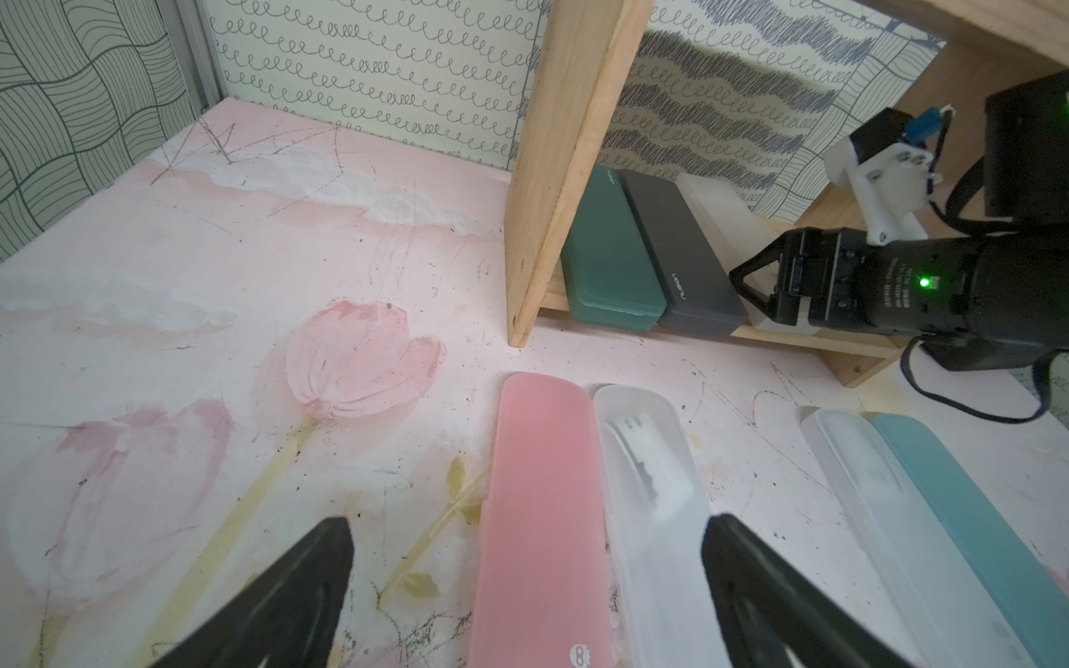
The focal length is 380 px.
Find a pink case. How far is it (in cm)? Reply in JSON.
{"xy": [540, 620], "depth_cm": 19.8}
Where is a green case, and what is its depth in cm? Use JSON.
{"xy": [610, 279], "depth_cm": 27.8}
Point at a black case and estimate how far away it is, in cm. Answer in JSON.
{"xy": [707, 312], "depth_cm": 28.6}
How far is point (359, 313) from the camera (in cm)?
31.2
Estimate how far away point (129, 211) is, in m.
0.316
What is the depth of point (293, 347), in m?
0.278
